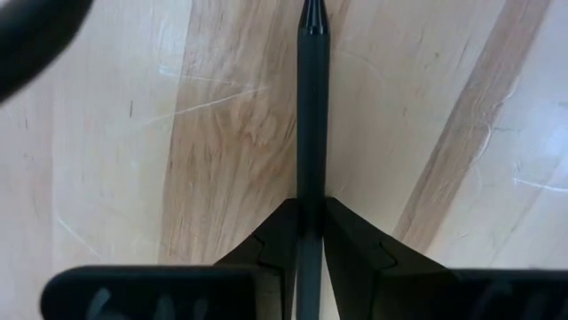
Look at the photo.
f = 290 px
Estimate the camera's range to the black pen at column 311, row 116.
A) 0.089 metres
B) 0.053 metres
C) 0.031 metres

A)

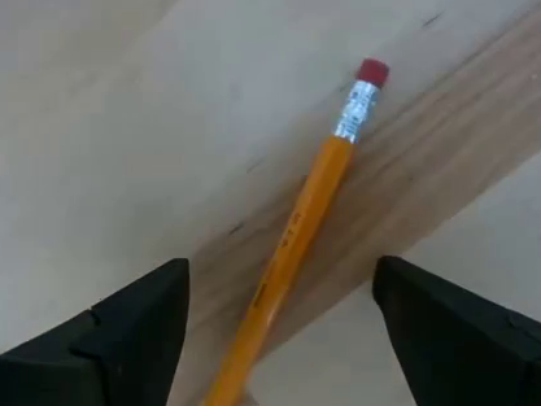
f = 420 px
Estimate the camera's range to the spot at pixel column 322, row 296.
A) 0.178 metres
B) 0.106 metres

B)

